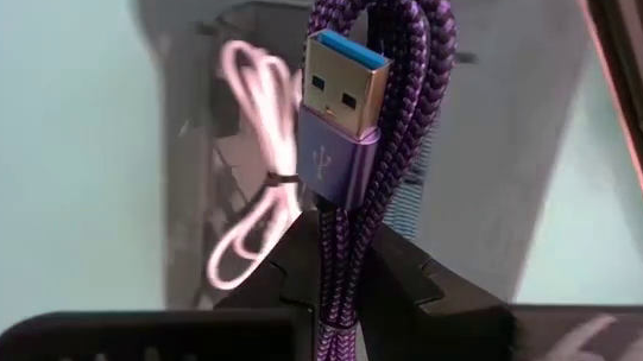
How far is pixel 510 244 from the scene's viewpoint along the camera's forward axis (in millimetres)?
232

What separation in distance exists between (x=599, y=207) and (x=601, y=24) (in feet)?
0.339

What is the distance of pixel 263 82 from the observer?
17.6 cm

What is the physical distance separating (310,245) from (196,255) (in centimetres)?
15.6

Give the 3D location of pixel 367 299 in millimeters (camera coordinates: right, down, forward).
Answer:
(10, 25, 84)

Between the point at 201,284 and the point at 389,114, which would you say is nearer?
the point at 389,114

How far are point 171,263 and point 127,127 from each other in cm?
8.0

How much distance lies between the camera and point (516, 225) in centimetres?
22.9

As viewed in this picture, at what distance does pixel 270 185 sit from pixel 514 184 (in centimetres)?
13.6

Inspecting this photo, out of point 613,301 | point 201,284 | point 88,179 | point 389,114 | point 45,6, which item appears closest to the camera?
point 389,114

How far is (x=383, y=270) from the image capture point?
7.3cm

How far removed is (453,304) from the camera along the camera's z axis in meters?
0.059

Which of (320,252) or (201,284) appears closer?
(320,252)

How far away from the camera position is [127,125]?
0.192m

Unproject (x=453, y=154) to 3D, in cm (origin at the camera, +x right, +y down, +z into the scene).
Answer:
(7.1, -1.4, 21.2)

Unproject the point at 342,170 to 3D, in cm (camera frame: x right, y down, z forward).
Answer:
(0.4, -0.2, 7.7)

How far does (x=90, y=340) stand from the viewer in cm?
3.5

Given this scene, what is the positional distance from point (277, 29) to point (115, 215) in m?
0.132

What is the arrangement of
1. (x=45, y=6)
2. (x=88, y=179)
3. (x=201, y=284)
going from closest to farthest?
1. (x=45, y=6)
2. (x=88, y=179)
3. (x=201, y=284)

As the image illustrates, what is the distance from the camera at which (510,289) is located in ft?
0.795

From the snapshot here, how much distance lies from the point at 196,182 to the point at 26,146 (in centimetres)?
8.8

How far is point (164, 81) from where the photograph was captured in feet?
0.614

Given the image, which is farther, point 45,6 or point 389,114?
point 45,6
